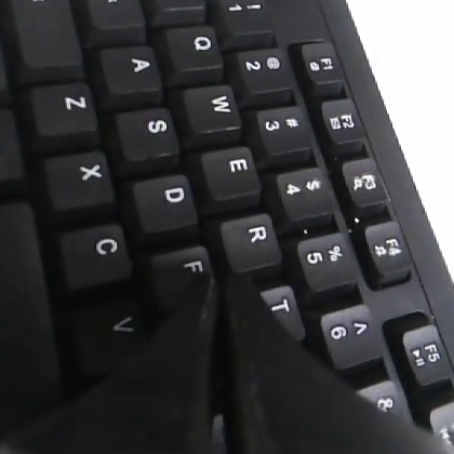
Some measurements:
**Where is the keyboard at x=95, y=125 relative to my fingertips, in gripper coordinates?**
3.1 cm to the left, 4.2 cm up, 3.2 cm forward

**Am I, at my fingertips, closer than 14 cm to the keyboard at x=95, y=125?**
yes

